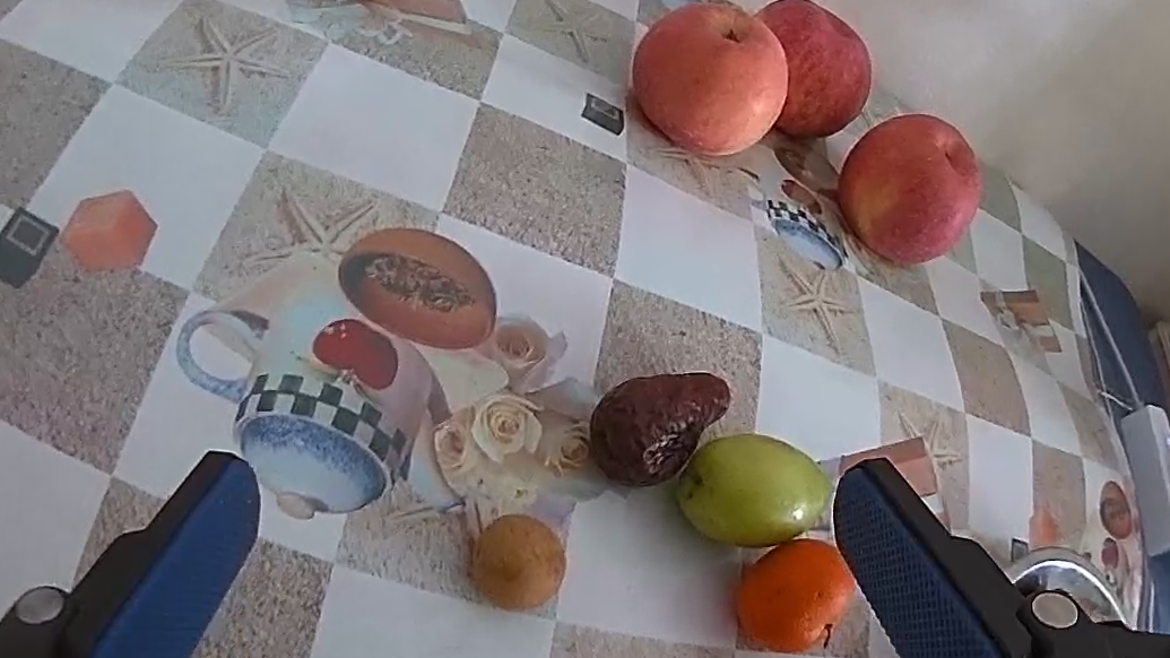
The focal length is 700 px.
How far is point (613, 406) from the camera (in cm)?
20.5
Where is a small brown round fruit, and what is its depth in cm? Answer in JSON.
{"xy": [519, 563], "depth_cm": 17.2}
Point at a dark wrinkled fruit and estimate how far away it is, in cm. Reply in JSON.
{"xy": [651, 425], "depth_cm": 20.0}
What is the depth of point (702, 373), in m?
0.233
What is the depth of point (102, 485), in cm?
15.5
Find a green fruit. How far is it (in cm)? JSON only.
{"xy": [745, 486], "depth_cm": 19.9}
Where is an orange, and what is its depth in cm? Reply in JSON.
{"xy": [796, 594], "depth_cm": 18.4}
